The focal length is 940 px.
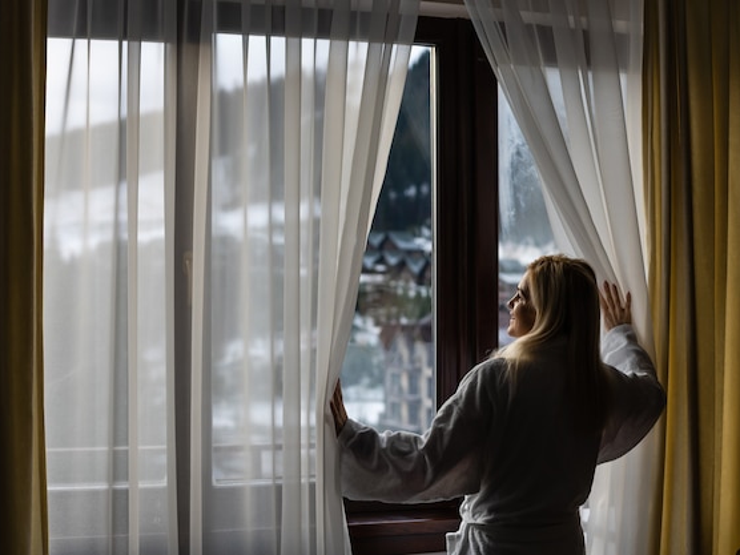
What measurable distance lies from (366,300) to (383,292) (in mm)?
55

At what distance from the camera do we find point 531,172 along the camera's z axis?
2768 mm

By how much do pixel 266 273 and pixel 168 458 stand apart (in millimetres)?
487

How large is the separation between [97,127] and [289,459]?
90 centimetres

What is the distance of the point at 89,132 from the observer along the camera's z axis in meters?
2.19

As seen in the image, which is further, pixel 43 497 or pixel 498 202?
pixel 498 202

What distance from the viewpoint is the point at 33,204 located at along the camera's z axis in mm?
2099

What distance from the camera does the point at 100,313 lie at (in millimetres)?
2180

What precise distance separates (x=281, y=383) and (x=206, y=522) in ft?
1.20

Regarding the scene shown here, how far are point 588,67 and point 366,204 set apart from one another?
76 centimetres

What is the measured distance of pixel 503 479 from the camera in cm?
208

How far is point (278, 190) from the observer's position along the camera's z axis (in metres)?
2.26

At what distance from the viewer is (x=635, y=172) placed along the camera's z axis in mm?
2561

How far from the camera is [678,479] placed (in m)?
2.50

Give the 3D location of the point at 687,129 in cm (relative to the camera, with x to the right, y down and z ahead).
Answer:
(86, -40, 255)

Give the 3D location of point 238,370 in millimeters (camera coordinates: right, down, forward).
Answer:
(-312, 222, 2228)

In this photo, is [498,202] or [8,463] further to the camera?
[498,202]

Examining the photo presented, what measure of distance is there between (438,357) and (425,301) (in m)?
0.17

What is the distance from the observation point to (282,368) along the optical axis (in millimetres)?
2223

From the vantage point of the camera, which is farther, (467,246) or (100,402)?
(467,246)

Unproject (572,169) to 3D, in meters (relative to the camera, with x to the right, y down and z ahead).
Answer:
(0.52, -0.28, 2.41)
